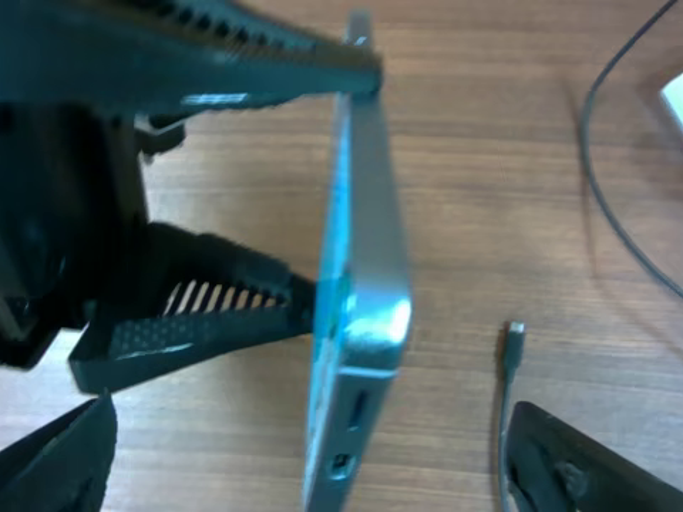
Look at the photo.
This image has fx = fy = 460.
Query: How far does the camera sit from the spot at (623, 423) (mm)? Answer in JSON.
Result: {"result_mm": 314}
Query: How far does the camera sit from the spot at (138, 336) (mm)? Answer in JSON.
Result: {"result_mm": 131}
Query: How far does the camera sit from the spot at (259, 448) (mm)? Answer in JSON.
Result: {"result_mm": 306}
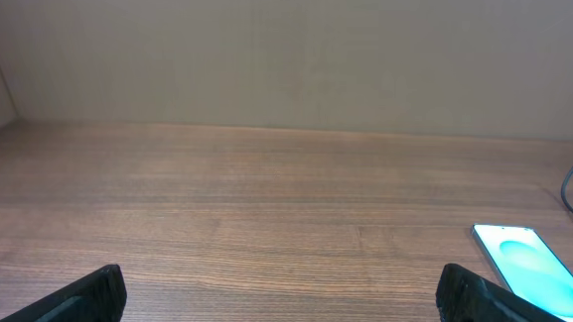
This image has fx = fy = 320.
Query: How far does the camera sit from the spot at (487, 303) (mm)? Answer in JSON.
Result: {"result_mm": 74}
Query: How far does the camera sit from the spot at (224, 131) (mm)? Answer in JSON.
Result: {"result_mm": 618}
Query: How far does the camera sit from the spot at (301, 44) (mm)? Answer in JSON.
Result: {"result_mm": 566}
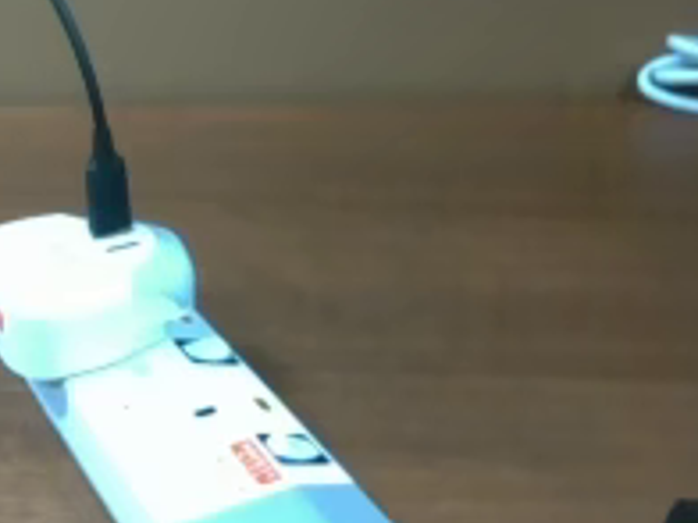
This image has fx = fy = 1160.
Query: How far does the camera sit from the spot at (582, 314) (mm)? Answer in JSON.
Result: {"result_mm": 490}
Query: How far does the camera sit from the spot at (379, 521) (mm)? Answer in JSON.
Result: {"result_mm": 346}
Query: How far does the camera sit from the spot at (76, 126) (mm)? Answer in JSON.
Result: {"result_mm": 597}
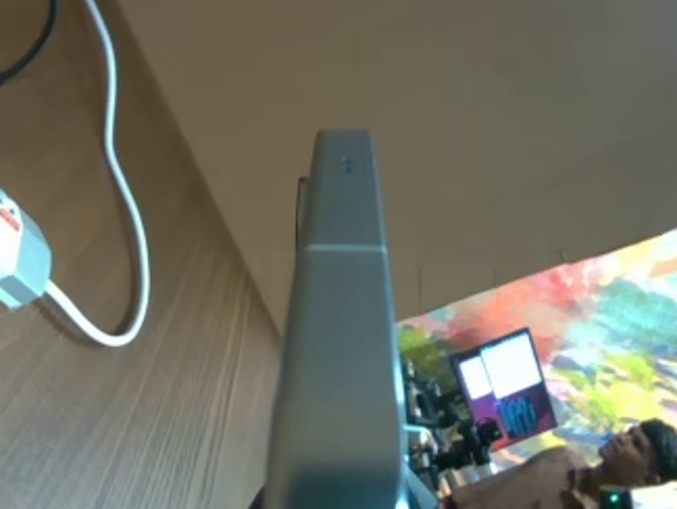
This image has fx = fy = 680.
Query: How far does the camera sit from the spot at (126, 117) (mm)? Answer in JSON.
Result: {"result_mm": 738}
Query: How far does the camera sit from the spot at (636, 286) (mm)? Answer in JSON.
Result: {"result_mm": 2809}
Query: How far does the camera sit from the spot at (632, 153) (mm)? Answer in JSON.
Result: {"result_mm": 940}
